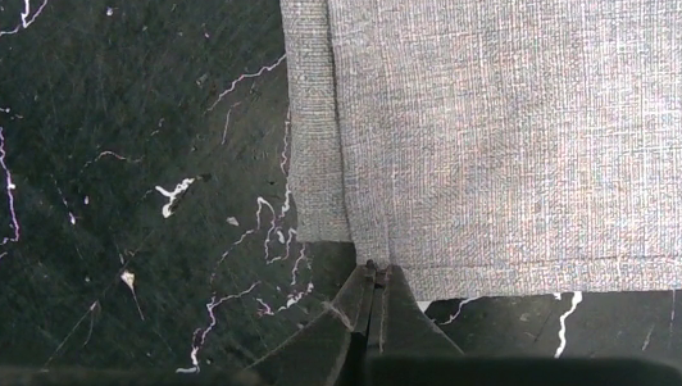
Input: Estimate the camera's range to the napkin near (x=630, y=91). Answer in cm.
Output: About 13.7 centimeters
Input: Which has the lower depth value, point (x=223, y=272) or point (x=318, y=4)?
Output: Point (x=318, y=4)
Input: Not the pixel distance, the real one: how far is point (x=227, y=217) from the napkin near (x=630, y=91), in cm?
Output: About 12.1 centimeters
